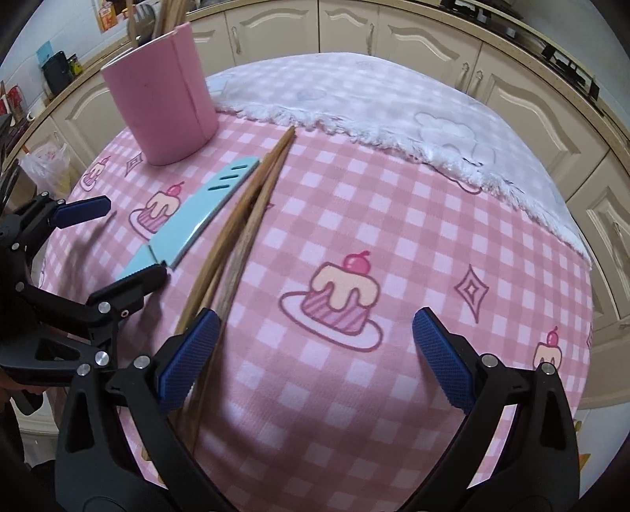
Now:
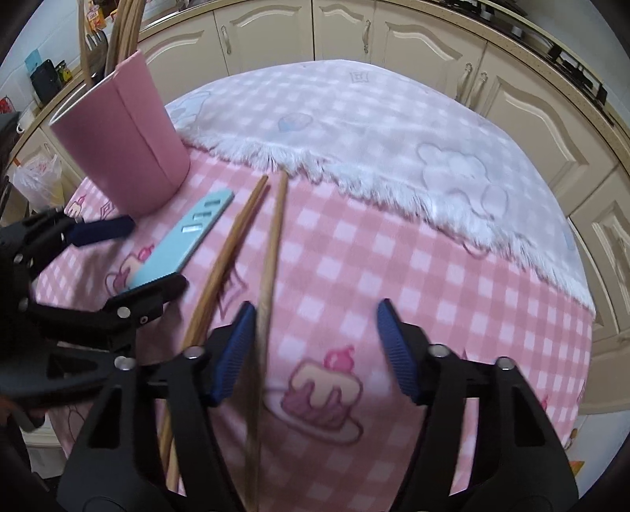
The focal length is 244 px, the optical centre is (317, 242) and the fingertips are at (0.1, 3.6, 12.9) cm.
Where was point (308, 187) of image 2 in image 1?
[325, 137]
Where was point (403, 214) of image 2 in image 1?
[405, 156]
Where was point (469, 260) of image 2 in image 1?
[464, 194]
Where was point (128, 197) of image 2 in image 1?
[164, 142]
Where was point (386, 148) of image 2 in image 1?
[388, 114]
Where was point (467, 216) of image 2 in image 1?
[459, 160]
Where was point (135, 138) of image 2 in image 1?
[180, 89]
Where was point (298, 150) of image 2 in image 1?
[316, 112]
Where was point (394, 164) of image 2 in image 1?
[395, 124]
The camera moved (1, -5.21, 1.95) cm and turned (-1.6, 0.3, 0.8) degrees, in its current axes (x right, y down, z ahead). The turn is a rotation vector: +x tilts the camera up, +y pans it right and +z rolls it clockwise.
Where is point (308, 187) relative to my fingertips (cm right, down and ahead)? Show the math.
Same point in image 1: (325, 137)
Lens distortion: too large to triangulate
Depth ≈ 15.8 cm
Right of the camera = (x − centre x) × depth ÷ focal length = (308 − 317) × 15.8 ÷ 244 = -0.6 cm
Down from the camera = (y − centre y) × depth ÷ focal length = (187 − 242) × 15.8 ÷ 244 = -3.6 cm
From the fingertips = (right, down, depth) − fingertips = (-0.6, -3.6, 15.8) − (0.1, 3.6, 12.9) = (-0.7, -7.2, 2.9) cm
Between the fingers? no
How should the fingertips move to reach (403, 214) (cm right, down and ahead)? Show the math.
Same point in image 1: (405, 156)
Lens distortion: too large to triangulate
Depth ≈ 14.7 cm
Right of the camera ≈ 5.5 cm
Down from the camera ≈ -1.8 cm
From the fingertips = (right, down, depth) − fingertips = (5.5, -1.8, 14.7) − (0.1, 3.6, 12.9) = (5.4, -5.4, 1.8) cm
Between the fingers? no
